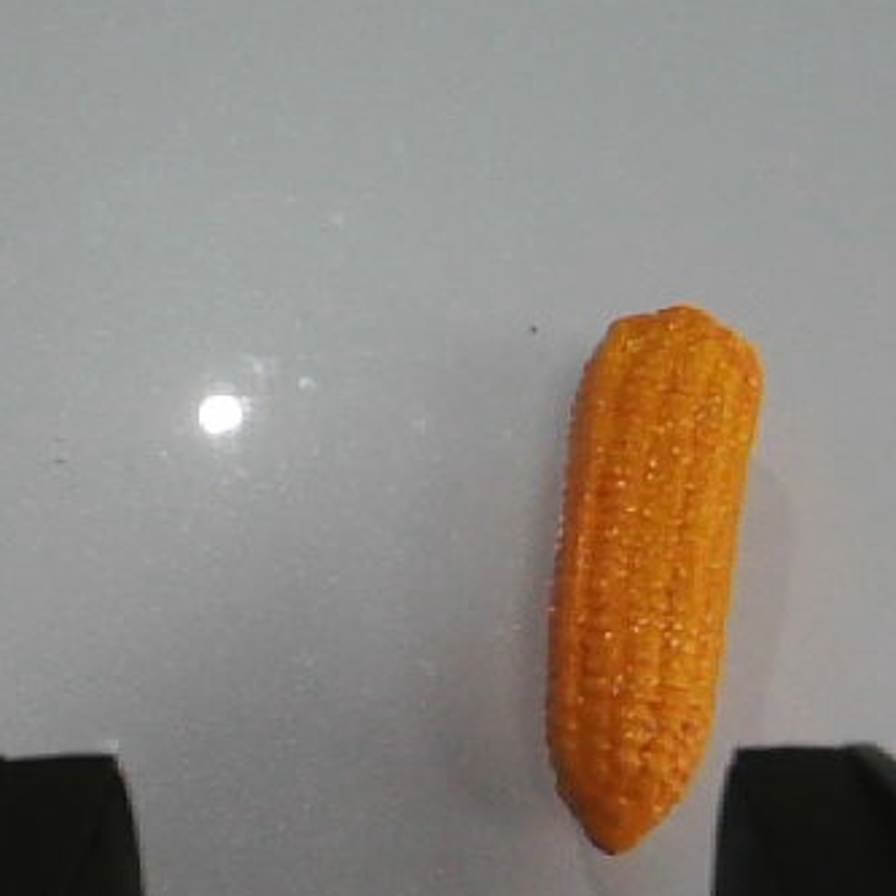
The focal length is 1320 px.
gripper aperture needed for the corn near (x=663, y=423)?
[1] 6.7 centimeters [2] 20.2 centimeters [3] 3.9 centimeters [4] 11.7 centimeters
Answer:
[3]
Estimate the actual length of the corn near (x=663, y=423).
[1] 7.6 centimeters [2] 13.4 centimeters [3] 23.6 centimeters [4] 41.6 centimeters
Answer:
[2]
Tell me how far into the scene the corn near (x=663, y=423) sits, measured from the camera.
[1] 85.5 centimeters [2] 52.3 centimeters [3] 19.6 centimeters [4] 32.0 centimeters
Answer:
[4]
